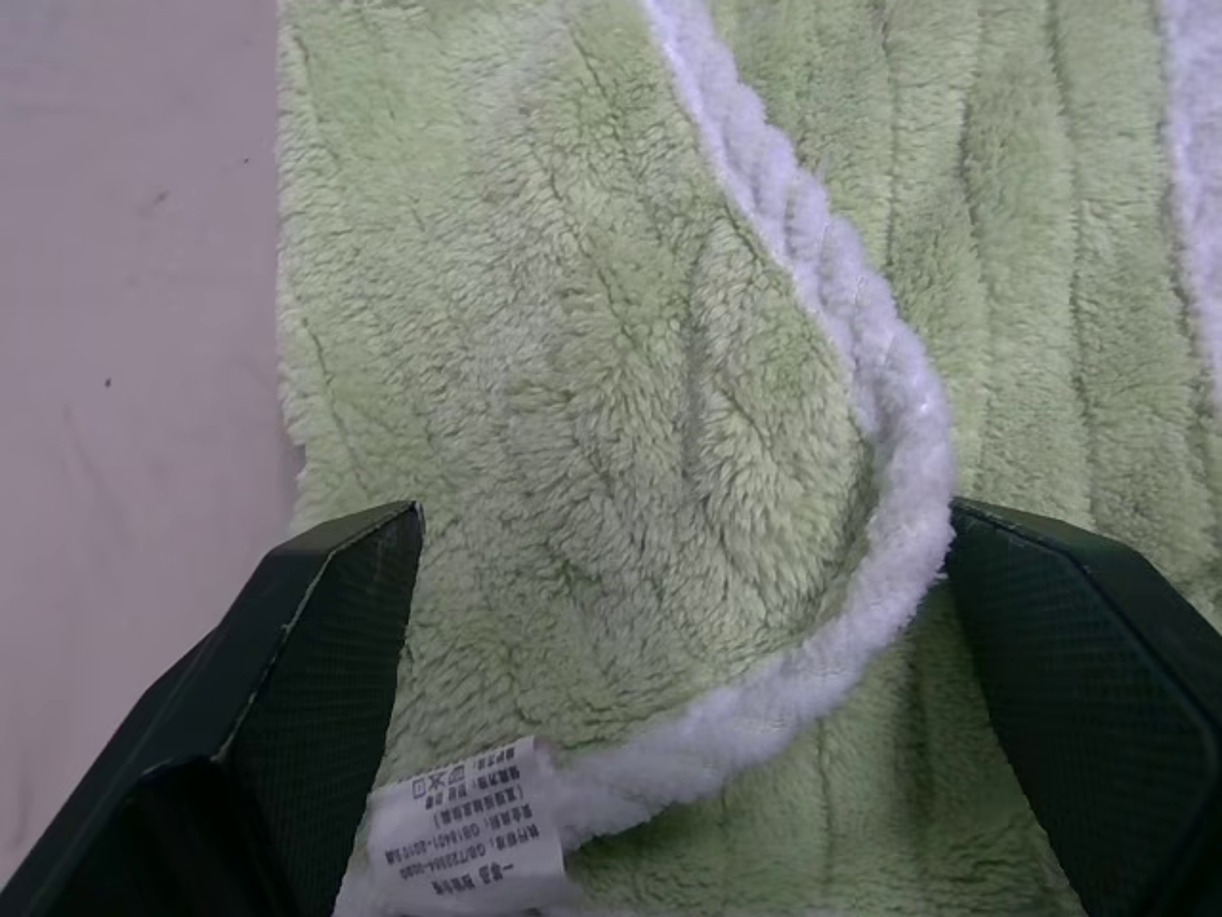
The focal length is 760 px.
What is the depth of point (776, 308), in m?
0.096
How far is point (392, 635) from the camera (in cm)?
8.5
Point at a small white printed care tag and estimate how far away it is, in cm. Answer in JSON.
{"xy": [464, 841], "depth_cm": 8.3}
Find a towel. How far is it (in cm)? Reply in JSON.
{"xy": [655, 281], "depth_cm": 10.4}
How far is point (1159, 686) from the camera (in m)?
0.061
